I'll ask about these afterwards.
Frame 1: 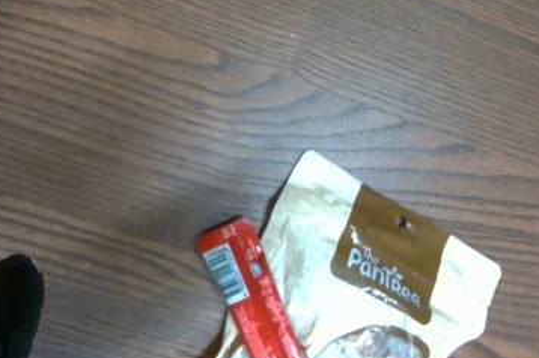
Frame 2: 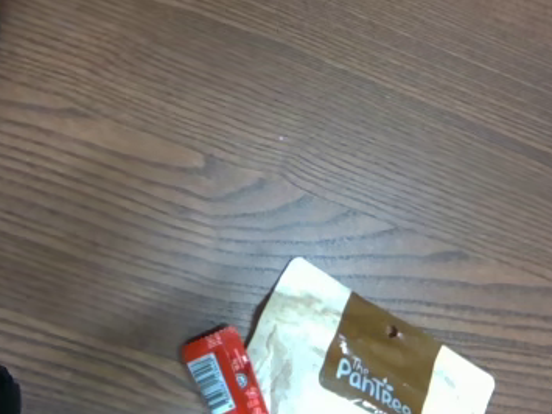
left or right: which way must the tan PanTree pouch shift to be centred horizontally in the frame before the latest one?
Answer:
Left.
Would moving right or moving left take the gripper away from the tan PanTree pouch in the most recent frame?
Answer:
Left.
